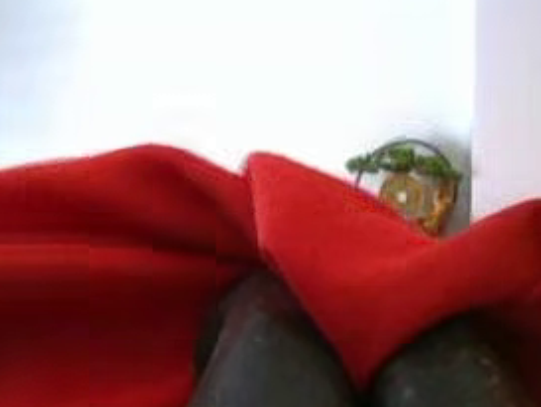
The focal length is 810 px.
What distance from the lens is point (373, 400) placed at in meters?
0.061

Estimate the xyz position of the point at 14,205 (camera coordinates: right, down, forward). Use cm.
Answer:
(-3.1, 0.0, 9.7)

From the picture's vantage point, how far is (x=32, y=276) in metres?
0.091

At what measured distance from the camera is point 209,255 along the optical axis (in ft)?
0.314

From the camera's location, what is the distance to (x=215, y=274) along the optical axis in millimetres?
92

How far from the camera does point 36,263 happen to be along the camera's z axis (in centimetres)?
9.1

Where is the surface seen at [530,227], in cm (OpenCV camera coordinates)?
(2.2, 0.2, 7.0)

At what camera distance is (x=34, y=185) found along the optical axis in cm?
9.9

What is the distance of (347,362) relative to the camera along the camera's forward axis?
2.50 inches

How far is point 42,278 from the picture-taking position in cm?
9.1

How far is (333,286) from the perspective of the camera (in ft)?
0.217

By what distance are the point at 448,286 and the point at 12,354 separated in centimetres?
5.3

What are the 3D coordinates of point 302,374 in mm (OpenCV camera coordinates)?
(2, 13, 59)
